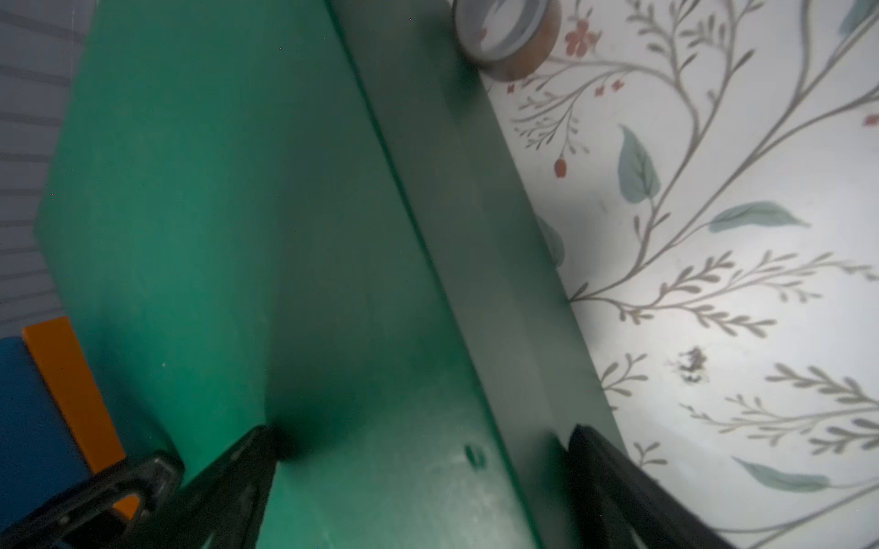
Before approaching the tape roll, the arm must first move 37 millimeters right and 117 millimeters up.
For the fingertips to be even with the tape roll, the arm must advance 118 millimeters.
